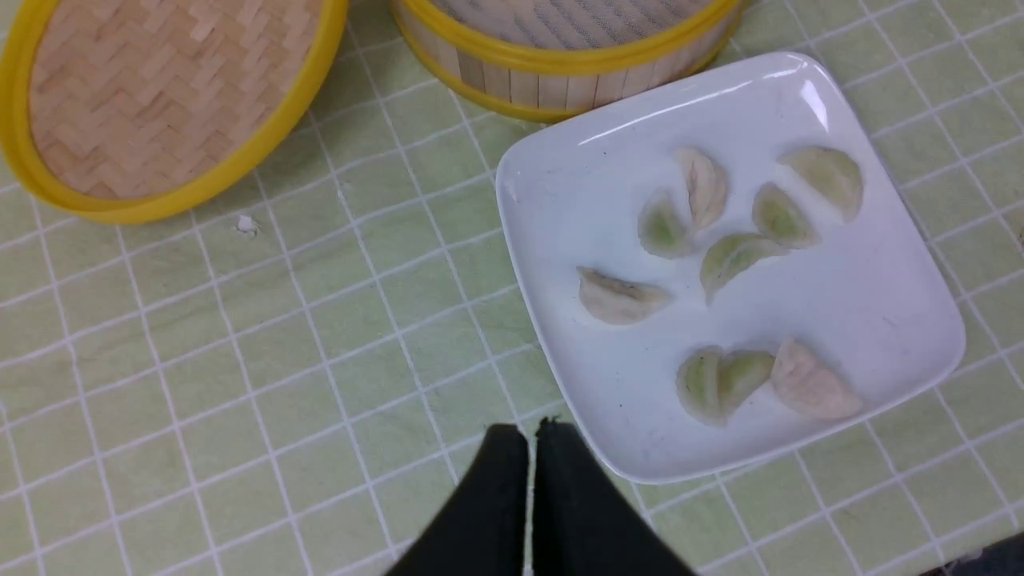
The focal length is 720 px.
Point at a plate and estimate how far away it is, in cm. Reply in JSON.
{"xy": [851, 294], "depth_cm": 44.4}
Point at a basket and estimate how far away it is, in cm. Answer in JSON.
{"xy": [538, 85], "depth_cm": 44.6}
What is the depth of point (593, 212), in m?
0.462
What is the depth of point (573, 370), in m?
0.431
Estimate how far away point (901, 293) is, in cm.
44.1
